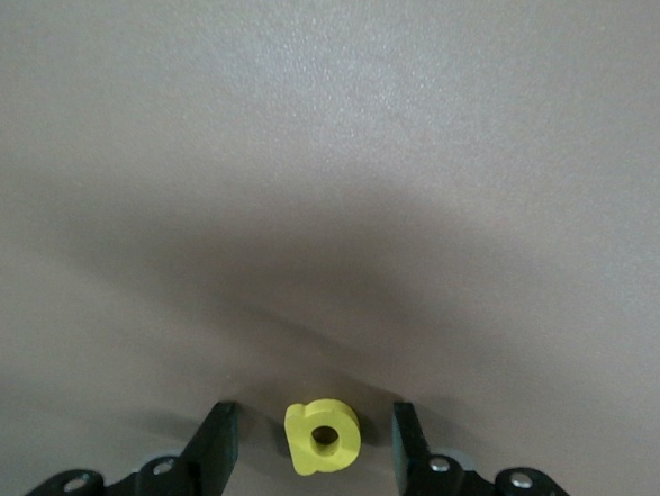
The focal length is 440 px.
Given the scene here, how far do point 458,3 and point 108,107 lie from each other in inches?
4.31

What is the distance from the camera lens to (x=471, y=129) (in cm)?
13.5

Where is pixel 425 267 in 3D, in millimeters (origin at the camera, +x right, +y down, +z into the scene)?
(32, 6, 143)

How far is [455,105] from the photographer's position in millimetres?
134

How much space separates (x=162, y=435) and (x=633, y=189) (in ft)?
0.596

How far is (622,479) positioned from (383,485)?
90mm

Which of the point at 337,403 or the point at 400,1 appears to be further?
the point at 337,403

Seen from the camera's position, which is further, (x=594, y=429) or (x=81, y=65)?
(x=594, y=429)

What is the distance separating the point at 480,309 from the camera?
0.146 metres

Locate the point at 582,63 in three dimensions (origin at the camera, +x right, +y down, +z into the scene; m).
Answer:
(0.077, -0.056, 0.131)

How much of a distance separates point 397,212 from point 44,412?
0.142 metres

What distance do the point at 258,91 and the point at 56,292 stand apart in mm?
94

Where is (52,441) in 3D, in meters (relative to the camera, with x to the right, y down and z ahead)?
(-0.100, 0.070, 0.156)

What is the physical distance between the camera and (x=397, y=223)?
0.462ft

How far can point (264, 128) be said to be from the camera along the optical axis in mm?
136

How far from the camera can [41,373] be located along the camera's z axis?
15.1cm

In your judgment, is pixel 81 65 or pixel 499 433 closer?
pixel 81 65

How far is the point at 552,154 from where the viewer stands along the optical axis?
0.136 metres

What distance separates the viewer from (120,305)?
14.6 centimetres

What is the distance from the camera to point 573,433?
0.507 ft

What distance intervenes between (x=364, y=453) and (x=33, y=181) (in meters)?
0.144
